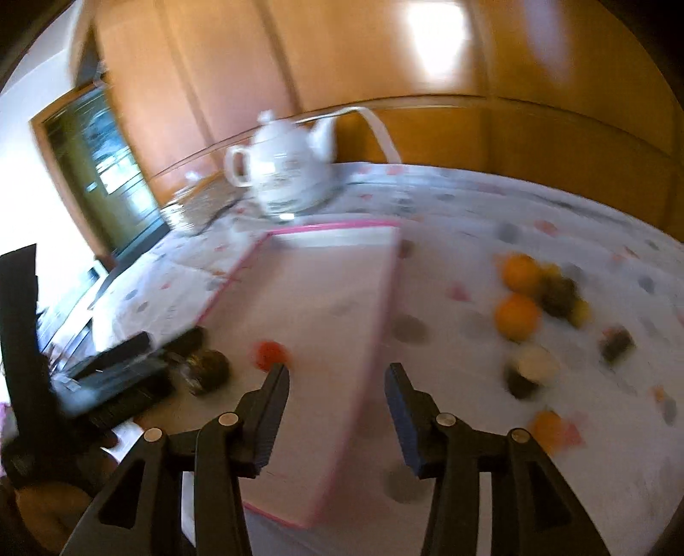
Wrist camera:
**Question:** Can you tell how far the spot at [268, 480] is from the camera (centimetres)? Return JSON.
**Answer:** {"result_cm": 14.9}

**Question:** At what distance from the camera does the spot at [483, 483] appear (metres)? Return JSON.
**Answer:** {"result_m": 0.117}

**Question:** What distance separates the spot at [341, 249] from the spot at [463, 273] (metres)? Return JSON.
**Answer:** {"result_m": 0.148}

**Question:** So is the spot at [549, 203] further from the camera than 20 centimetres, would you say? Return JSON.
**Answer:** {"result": true}

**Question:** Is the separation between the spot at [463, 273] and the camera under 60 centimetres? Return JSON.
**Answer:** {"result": true}

